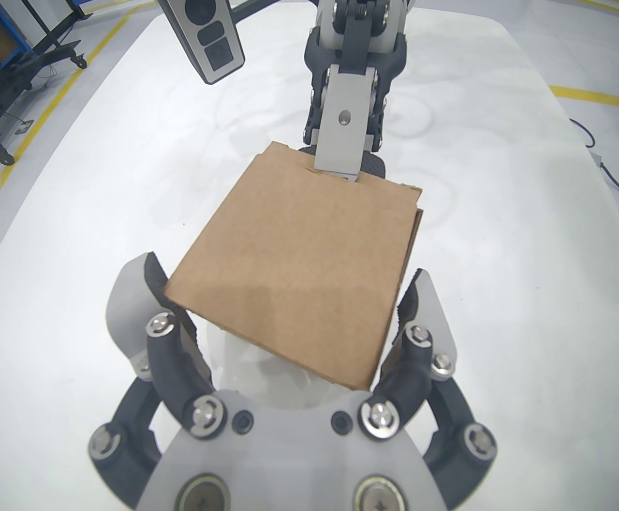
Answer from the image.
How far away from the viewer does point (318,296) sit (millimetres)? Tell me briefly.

Seen from the camera, point (318,296) lies at a depth of 91 mm.

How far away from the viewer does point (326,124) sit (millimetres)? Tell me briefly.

Seen from the camera, point (326,124) lies at a depth of 100 mm.

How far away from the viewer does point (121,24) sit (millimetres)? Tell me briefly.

Seen from the camera, point (121,24) lies at a depth of 1858 mm.

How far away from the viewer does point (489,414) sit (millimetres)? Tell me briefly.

Seen from the camera, point (489,414) lies at a depth of 133 mm.

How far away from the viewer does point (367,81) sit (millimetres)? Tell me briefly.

Seen from the camera, point (367,81) lies at a depth of 92 mm.

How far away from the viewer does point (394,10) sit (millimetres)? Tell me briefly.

Seen from the camera, point (394,10) lies at a depth of 94 mm.

